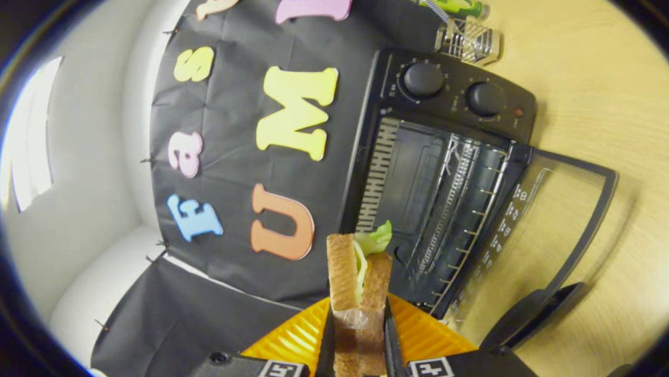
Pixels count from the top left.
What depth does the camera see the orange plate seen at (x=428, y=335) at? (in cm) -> 7.9 centimeters
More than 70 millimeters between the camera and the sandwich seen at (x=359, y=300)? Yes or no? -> yes
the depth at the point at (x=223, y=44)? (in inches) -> 33.4 inches
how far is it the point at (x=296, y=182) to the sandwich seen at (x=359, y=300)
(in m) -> 0.815 meters
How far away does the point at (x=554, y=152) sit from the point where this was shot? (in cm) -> 16.9 centimeters
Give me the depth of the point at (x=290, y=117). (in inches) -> 33.3 inches
